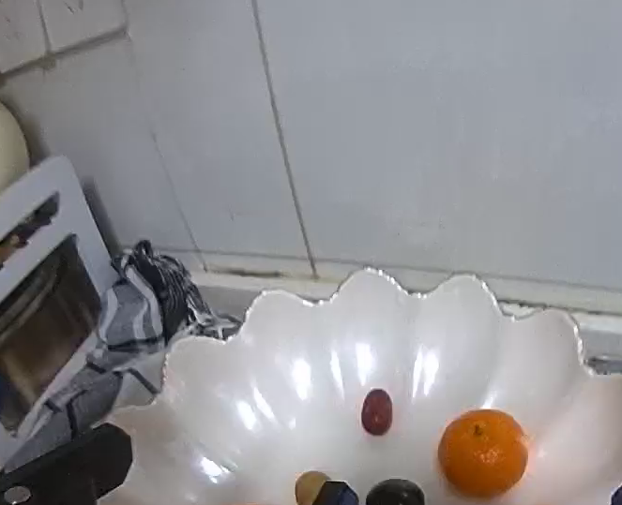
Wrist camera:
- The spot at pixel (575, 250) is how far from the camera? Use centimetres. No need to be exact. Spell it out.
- Thirty centimetres.
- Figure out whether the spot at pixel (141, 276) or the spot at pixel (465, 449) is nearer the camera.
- The spot at pixel (465, 449).
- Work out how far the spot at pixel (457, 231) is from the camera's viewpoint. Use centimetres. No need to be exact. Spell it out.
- Thirty-four centimetres.
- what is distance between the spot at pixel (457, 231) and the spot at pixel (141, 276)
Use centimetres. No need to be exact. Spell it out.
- Twenty-four centimetres.
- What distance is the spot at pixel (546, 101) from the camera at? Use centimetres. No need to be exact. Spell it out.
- Twenty-seven centimetres.
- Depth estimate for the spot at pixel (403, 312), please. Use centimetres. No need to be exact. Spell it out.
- Thirty-four centimetres.
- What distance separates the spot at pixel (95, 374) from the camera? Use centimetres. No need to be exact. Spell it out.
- Forty-two centimetres.
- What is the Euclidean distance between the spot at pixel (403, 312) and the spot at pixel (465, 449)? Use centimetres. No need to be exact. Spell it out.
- Ten centimetres.
